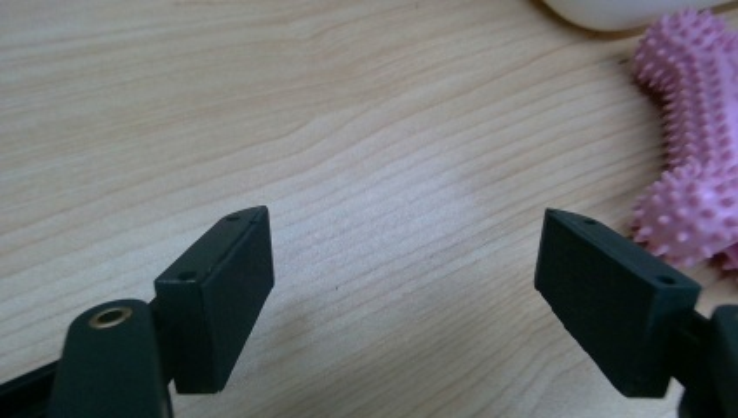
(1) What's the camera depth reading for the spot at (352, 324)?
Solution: In this image, the depth of the spot at (352, 324) is roughly 0.118 meters.
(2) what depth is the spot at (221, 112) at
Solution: The spot at (221, 112) sits 0.153 meters from the camera.
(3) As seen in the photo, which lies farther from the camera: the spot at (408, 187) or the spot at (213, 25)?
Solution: When the spot at (408, 187) and the spot at (213, 25) are compared by camera distance, the farther is the spot at (213, 25).
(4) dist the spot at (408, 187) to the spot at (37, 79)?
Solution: The estimated distance from the spot at (37, 79) to the spot at (408, 187) is 0.162 meters.
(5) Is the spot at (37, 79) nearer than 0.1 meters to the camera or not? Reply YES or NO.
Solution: NO
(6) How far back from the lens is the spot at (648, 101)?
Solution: The camera sees the spot at (648, 101) at a depth of 0.172 meters.
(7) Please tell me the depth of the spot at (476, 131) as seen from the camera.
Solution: The z-distance from the camera to the spot at (476, 131) is 0.157 meters.
